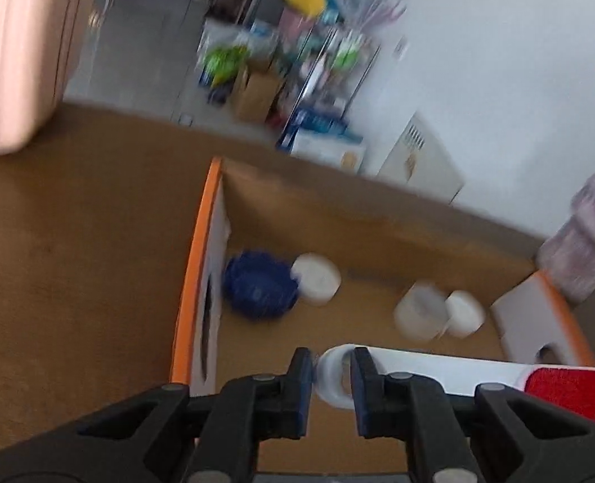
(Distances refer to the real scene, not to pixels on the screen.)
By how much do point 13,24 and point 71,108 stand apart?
0.567ft

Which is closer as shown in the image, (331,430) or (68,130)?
(331,430)

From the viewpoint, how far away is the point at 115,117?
0.399 meters

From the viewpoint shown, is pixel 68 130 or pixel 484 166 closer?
pixel 68 130

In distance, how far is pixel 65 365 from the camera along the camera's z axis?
20.7 cm

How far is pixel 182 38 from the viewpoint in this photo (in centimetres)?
272.6

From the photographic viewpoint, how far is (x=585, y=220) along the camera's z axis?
0.473 m

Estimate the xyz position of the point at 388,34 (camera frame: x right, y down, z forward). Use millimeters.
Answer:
(399, -963, 1741)

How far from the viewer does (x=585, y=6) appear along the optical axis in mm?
749

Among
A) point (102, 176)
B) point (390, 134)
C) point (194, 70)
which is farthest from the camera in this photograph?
point (194, 70)

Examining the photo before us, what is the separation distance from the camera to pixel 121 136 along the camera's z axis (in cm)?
37.9

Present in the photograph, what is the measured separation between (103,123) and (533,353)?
479mm

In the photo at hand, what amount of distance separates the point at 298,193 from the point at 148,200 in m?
0.126

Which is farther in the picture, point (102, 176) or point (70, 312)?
point (102, 176)

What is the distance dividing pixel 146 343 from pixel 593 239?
54.9 centimetres

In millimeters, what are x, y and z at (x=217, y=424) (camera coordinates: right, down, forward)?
(-16, 36, 77)

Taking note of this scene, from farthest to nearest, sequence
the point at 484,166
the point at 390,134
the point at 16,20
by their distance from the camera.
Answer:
the point at 390,134 > the point at 484,166 > the point at 16,20

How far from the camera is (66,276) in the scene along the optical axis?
24.9 cm

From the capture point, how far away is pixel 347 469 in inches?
8.87

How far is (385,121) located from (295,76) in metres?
0.644

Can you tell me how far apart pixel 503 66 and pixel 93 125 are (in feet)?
3.582

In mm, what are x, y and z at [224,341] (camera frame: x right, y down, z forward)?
(-48, 63, 263)

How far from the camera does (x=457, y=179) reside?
1139 mm
